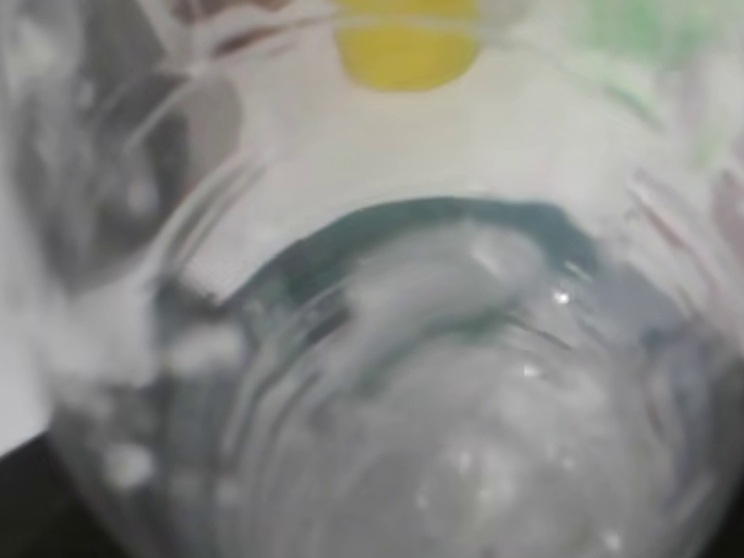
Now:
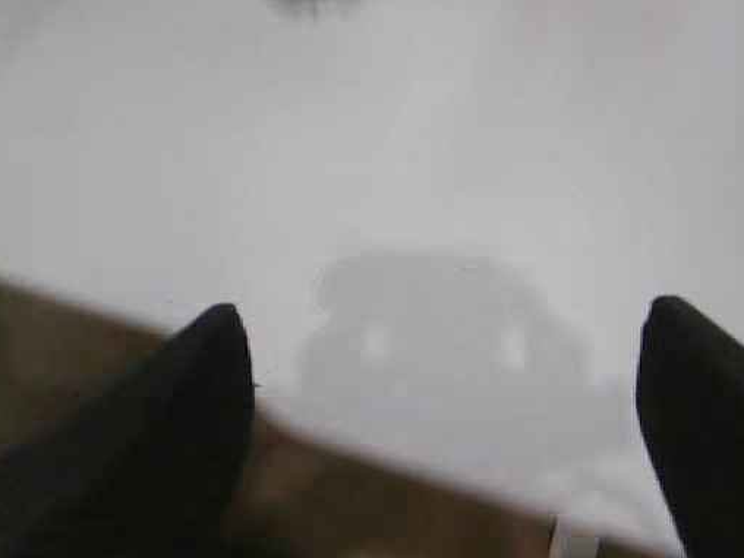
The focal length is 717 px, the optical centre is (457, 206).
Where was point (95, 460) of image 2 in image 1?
on the gripper
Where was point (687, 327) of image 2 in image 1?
on the gripper
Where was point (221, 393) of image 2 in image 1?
on the gripper
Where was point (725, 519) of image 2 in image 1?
on the gripper
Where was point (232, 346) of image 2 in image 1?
on the gripper
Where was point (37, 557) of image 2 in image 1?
on the gripper
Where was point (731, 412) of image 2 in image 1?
on the gripper
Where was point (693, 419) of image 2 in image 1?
on the gripper
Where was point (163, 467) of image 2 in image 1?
on the gripper
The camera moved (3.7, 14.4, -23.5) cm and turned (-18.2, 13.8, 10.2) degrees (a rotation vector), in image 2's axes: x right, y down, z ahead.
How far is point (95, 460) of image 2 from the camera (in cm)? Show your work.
Match in image 1: it moves with the camera, so can't triangulate
Depth by eye ~ 7.6 cm
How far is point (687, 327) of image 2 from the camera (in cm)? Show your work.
Match in image 1: it moves with the camera, so can't triangulate
Depth by eye ~ 10.4 cm
